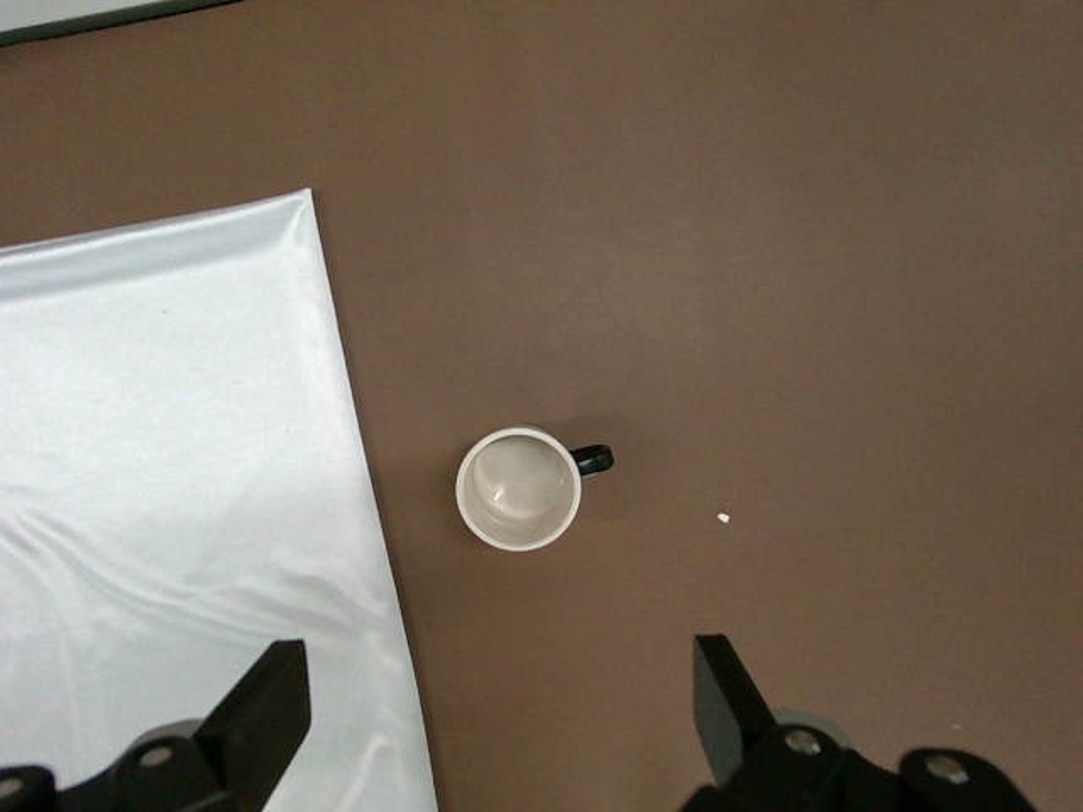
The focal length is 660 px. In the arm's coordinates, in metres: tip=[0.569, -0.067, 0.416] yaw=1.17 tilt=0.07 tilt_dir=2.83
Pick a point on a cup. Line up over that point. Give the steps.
Cup: at (520, 481)
Spot straight below the gripper: (532, 453)
Error right in the image ≈ -0.010 m
Error up in the image ≈ -0.024 m
Image right, in the arm's axes = (cos(yaw), sin(yaw)) = (cos(1.17), sin(1.17)) = (0.390, 0.921)
Image up, in the arm's axes = (-sin(yaw), cos(yaw)) = (-0.921, 0.390)
Move = error right × image right + error up × image up = -0.010 × (0.390, 0.921) + (-0.024) × (-0.921, 0.390) = (0.018, -0.019) m
New position = tip + move = (0.569, -0.067) + (0.018, -0.019) = (0.587, -0.086) m
Distance to move = √(0.018² + (-0.019)²) = 0.026 m
Lined up before moving (within 0.02 m)? 0.026 ≥ 0.02, so no
